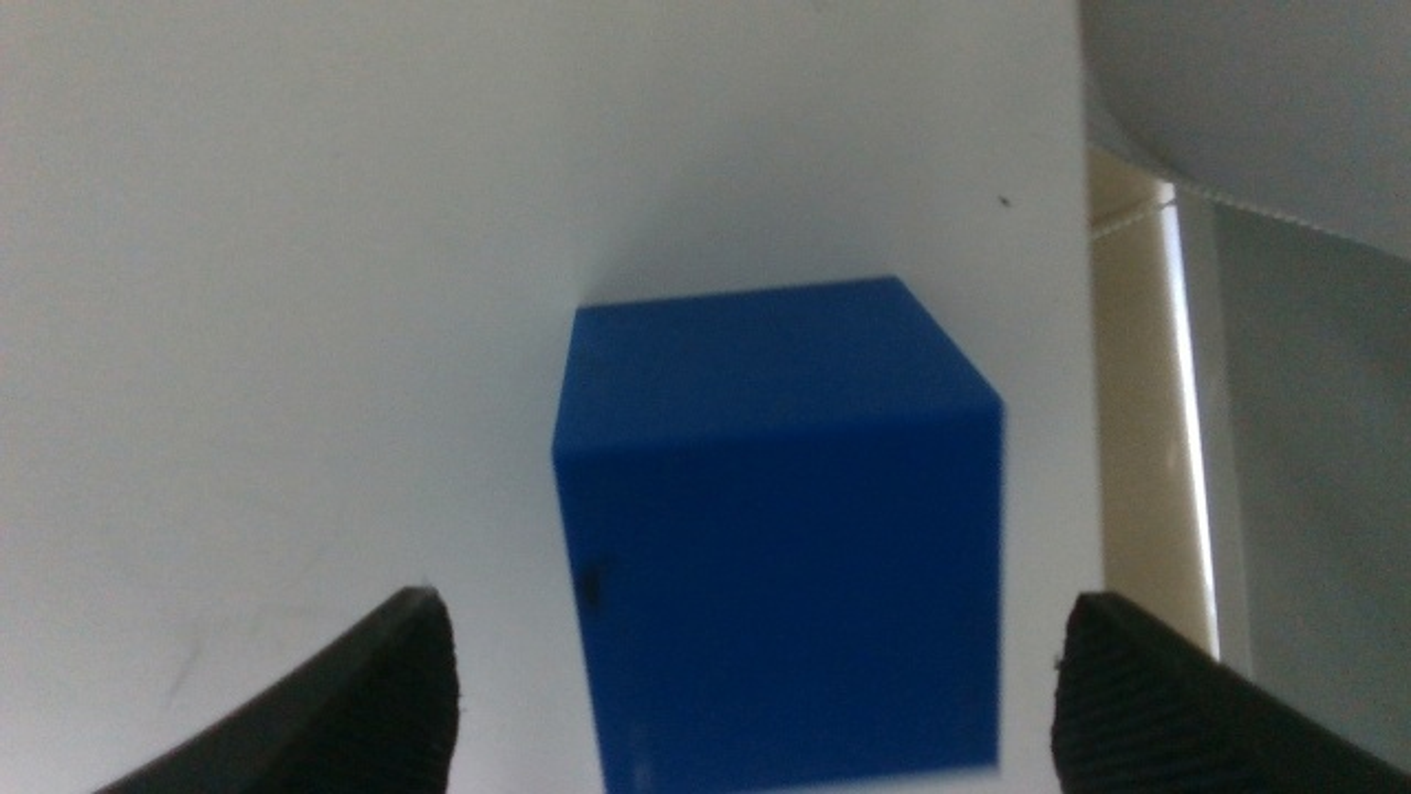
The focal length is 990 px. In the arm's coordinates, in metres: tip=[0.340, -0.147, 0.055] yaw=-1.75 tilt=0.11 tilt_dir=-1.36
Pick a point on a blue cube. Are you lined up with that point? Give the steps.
Blue cube: pixel (770, 519)
Spot straight below the gripper: (752, 671)
Offset right in the image ≈ 0.001 m
Offset up in the image ≈ 0.021 m
Image right, in the arm's axes = (cos(yaw), sin(yaw)) = (cos(-1.75), sin(-1.75)) = (-0.178, -0.984)
Image up, in the arm's axes = (-sin(yaw), cos(yaw)) = (0.984, -0.178)
Move = offset right · image right + offset up · image up = 0.001 · (-0.178, -0.984) + 0.021 · (0.984, -0.178) = (0.020, -0.005) m
New position = tip + move = (0.340, -0.147) + (0.020, -0.005) = (0.360, -0.152) m
Distance to move = √(0.020² + (-0.005)²) = 0.021 m
Lined up (within 0.02 m)? 0.021 ≥ 0.02, so no
